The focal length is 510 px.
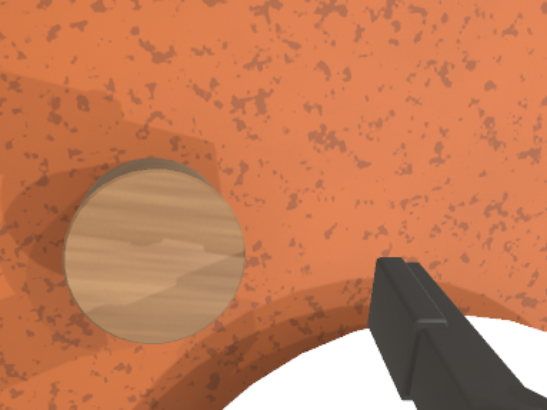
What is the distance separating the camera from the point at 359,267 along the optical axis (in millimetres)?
198

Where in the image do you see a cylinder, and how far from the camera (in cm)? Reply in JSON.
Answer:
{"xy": [153, 252], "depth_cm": 14.3}

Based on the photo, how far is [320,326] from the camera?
0.199 meters

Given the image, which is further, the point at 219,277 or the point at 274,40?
the point at 274,40

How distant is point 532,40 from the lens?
0.198m

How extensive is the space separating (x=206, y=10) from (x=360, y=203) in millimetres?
87

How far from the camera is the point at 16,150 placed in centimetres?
15.8

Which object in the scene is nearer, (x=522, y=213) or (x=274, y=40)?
(x=274, y=40)

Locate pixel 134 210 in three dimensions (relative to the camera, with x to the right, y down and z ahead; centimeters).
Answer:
(-3.9, 0.2, 13.9)

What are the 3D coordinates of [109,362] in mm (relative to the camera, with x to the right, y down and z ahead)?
(-60, 58, 179)

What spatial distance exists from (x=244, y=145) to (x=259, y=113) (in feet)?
0.039

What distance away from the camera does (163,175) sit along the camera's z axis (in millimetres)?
139

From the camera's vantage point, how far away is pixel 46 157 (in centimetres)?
16.1

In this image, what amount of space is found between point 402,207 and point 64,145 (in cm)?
12.4

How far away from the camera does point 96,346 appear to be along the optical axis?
177mm

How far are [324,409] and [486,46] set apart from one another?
0.481 feet

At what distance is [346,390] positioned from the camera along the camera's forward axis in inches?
7.64

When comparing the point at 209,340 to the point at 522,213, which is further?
the point at 522,213
